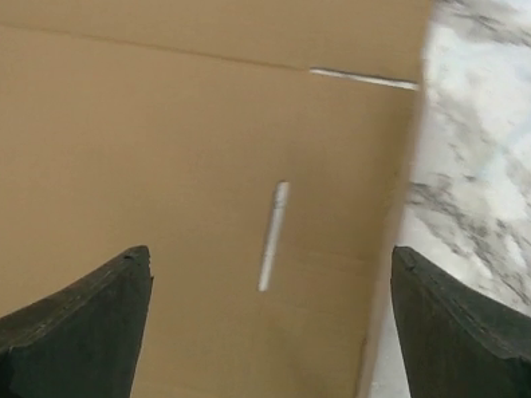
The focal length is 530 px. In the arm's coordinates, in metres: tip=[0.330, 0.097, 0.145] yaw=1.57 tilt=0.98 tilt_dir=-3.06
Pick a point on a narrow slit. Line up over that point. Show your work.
Narrow slit: pixel (280, 193)
Spot straight below the gripper: (312, 254)
Gap right in the image ≈ -0.016 m
Gap up in the image ≈ 0.032 m
Image right, in the arm's axes = (cos(yaw), sin(yaw)) = (cos(1.57), sin(1.57)) = (0.001, 1.000)
Image up, in the arm's axes = (-sin(yaw), cos(yaw)) = (-1.000, 0.001)
Move = gap right × image right + gap up × image up = -0.016 × (0.001, 1.000) + 0.032 × (-1.000, 0.001) = (-0.032, -0.016) m
New position = tip + move = (0.330, 0.097) + (-0.032, -0.016) = (0.298, 0.081) m
Length of the move = √((-0.032)² + (-0.016)²) = 0.036 m
Already lined up (within 0.02 m)? 0.036 ≥ 0.02, so no
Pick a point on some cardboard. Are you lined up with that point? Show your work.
Cardboard: pixel (95, 93)
Spot straight below the gripper: (312, 254)
Gap right in the image ≈ -0.123 m
Gap up in the image ≈ 0.093 m
Image right, in the arm's axes = (cos(yaw), sin(yaw)) = (cos(1.57), sin(1.57)) = (0.001, 1.000)
Image up, in the arm's axes = (-sin(yaw), cos(yaw)) = (-1.000, 0.001)
Move = gap right × image right + gap up × image up = -0.123 × (0.001, 1.000) + 0.093 × (-1.000, 0.001) = (-0.093, -0.123) m
New position = tip + move = (0.330, 0.097) + (-0.093, -0.123) = (0.237, -0.026) m
Length of the move = √((-0.093)² + (-0.123)²) = 0.154 m
Lined up (within 0.02 m)? 0.154 ≥ 0.02, so no
